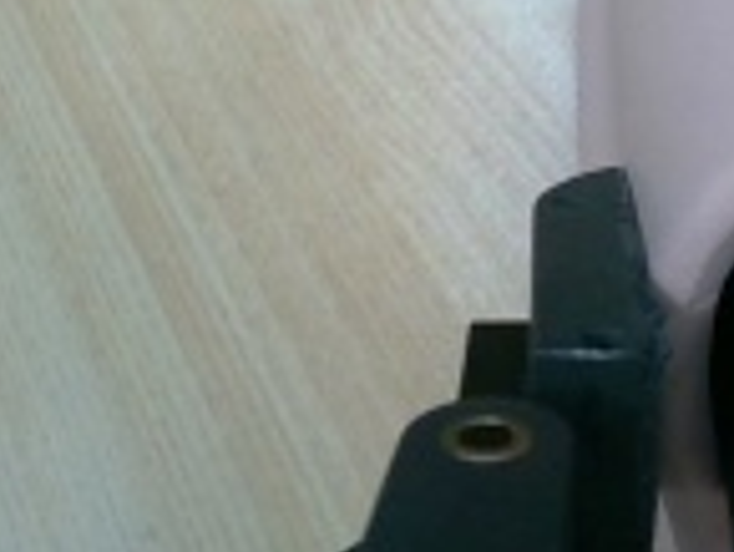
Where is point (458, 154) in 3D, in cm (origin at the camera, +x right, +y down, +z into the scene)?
(1.5, -1.9, 17.0)

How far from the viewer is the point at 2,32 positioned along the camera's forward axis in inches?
8.10

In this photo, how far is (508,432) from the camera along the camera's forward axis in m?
0.072

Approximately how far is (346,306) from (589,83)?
1.93 inches

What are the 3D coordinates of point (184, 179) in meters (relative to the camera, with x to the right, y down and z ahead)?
(-0.028, -0.016, 0.183)

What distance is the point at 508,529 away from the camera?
0.062 meters

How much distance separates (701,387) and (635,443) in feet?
0.049

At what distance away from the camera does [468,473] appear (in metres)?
0.067

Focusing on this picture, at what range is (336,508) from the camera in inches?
6.12

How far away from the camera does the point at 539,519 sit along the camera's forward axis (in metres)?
0.063

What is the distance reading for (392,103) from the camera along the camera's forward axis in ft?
0.580

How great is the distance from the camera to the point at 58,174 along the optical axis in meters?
0.190

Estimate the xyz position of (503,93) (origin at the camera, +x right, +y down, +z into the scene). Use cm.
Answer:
(2.2, -2.9, 17.2)

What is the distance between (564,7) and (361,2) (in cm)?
3.5

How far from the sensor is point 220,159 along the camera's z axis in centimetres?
18.2
